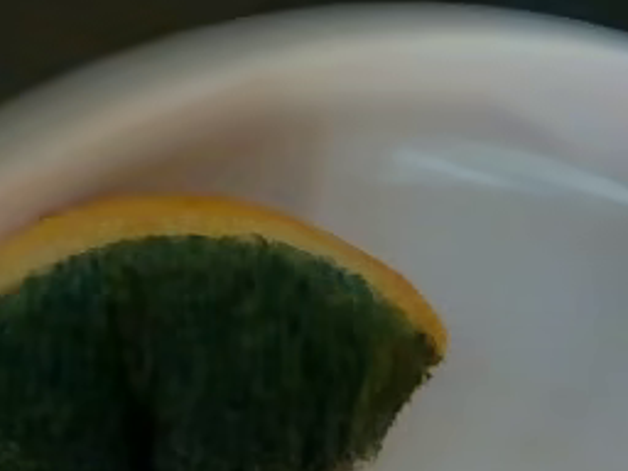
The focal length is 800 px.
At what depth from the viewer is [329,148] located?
0.103m

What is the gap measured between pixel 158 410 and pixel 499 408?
51mm

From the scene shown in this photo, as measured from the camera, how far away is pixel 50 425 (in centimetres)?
7.7

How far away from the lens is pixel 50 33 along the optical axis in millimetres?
106

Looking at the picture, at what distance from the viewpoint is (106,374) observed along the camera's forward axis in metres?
0.079

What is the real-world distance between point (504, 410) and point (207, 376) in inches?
1.86

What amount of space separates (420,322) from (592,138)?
33mm

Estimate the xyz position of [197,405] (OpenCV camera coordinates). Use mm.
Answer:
(-12, 17, 79)

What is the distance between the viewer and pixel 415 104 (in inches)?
4.12

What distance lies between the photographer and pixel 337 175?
0.104m

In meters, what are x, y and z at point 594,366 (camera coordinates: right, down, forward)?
(0.037, 0.018, 0.113)

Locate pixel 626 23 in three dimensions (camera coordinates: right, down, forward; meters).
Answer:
(0.043, -0.030, 0.123)

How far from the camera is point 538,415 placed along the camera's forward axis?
111mm

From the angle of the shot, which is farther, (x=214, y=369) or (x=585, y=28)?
(x=585, y=28)

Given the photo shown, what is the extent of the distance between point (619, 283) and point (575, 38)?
0.033 m

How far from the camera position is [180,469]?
0.248ft

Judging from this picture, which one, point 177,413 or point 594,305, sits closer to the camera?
point 177,413

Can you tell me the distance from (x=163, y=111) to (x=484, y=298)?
4.8 centimetres

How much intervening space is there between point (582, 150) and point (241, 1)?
0.163ft

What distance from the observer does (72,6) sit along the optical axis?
10.7cm
